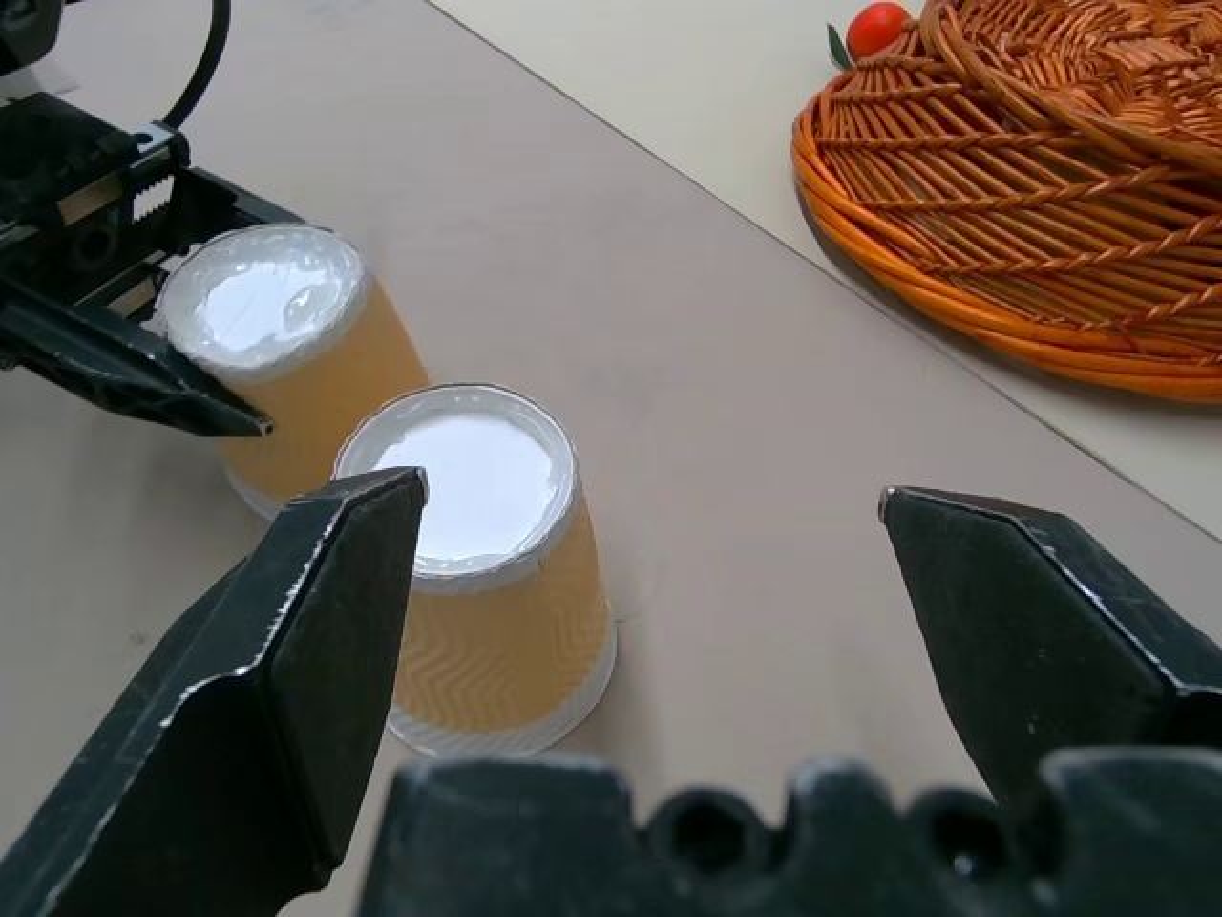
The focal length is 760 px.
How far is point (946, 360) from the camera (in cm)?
31.0
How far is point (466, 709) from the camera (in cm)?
18.2
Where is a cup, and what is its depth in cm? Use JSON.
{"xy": [281, 310], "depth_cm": 19.7}
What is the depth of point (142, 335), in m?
0.194
